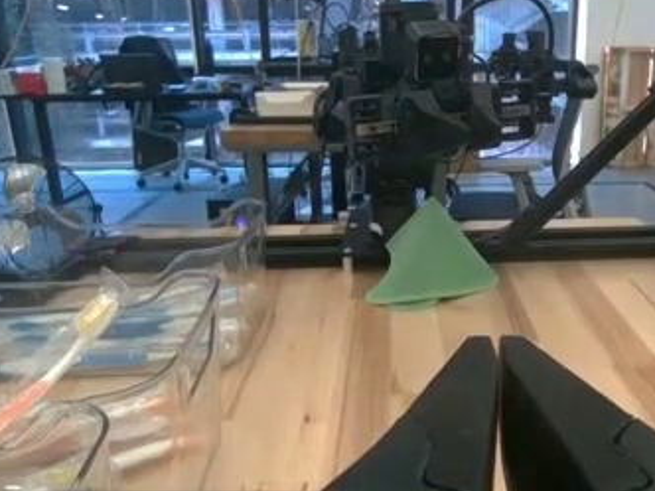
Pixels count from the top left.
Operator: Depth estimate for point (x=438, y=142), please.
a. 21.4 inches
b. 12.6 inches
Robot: a.
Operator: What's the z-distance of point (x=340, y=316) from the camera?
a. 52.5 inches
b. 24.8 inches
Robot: b.
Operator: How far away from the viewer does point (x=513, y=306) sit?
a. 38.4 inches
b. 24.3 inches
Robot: b.
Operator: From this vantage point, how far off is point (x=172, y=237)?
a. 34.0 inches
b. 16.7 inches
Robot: a.
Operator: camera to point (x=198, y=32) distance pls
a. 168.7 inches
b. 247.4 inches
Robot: a.
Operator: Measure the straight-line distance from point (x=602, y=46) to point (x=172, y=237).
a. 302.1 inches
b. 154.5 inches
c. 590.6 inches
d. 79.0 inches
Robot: b.
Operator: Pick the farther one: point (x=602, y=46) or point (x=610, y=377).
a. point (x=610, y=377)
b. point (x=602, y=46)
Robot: b.
